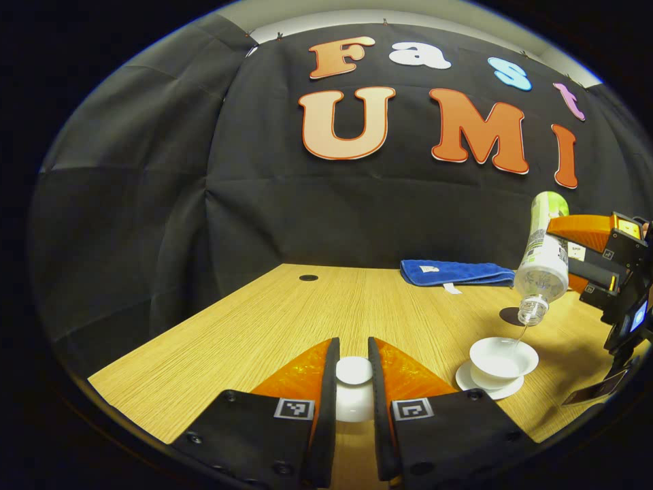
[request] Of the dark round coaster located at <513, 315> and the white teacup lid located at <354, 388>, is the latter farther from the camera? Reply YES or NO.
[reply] NO
